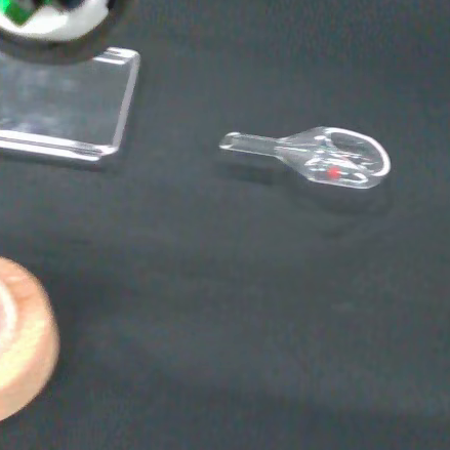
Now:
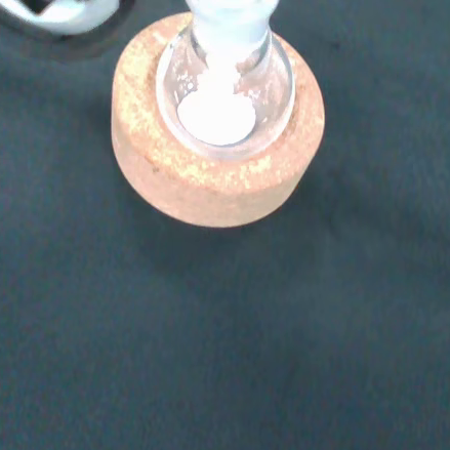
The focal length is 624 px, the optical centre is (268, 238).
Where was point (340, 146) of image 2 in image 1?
[93, 326]
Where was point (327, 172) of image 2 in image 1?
[80, 353]
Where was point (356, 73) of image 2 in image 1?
[107, 260]
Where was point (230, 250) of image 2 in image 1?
out of view
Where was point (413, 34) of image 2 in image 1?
[159, 213]
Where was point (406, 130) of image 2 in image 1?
[153, 298]
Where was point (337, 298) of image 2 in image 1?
out of view
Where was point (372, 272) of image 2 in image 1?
[123, 433]
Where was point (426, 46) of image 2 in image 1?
[171, 221]
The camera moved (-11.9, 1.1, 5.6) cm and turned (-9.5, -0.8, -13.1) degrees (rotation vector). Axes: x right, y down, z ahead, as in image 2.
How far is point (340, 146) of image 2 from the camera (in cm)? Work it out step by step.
Same point in image 1: (93, 326)
Lens distortion: small
Without the rotation = (93, 326) rotated by (9.5, 0.8, 13.1) degrees = (100, 182)
Parallax in x = 100 - 340 = -240 px
Pixels from centre = 100 - 268 = -168 px
Depth = (focal length × move right - pixels from centre × move ahead) / parallax = (624 × (-11.9) - (-168) × 5.6) / (-240) = (-7425.6 - (-940.8)) / (-240) = -6484.8 / (-240) = 27.0 cm
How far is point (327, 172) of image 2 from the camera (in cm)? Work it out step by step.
Same point in image 1: (80, 353)
Lens distortion: small
Without the rotation = (80, 353) rotated by (9.5, 0.8, 13.1) degrees = (82, 205)
Parallax in x = 82 - 327 = -245 px
Pixels from centre = 82 - 268 = -186 px
Depth = (focal length × move right - pixels from centre × move ahead) / parallax = (624 × (-11.9) - (-186) × 5.6) / (-245) = (-7425.6 - (-1041.6)) / (-245) = -6384 / (-245) = 26.1 cm
